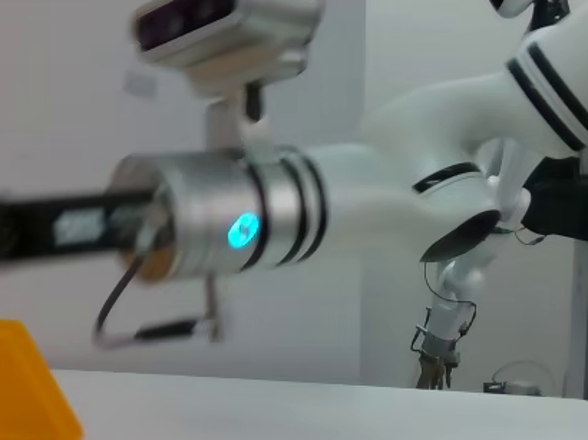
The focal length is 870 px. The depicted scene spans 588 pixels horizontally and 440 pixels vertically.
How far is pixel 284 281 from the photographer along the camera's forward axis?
2.608 feet

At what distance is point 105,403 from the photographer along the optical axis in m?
0.698

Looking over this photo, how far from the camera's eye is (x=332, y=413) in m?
0.676

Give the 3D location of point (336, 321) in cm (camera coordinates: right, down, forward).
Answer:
(3.9, 9.3, 79.7)

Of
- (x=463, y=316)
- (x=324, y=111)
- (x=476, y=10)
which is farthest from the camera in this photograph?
(x=476, y=10)

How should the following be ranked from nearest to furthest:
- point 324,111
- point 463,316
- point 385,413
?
point 385,413 < point 324,111 < point 463,316

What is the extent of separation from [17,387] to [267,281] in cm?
35.8

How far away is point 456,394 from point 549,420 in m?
0.082

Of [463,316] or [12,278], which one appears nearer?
[12,278]

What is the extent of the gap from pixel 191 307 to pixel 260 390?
11.6 cm

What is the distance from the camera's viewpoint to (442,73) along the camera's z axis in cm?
249.0

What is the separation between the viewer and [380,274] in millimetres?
2575

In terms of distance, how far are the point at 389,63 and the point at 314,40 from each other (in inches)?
69.65

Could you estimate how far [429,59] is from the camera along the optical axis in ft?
8.150

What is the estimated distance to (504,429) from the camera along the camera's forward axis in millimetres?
653

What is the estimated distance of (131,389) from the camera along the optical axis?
73.2cm

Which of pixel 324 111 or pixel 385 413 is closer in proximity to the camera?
pixel 385 413

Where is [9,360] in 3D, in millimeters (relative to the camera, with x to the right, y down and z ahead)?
(-151, 74, 459)

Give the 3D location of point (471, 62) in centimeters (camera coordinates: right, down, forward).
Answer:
(49.4, -44.2, 248.0)

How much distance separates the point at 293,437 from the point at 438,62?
78.48 inches

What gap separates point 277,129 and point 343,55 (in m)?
0.087

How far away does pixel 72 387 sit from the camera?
0.735 metres

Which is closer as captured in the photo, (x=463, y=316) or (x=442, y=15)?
(x=463, y=316)
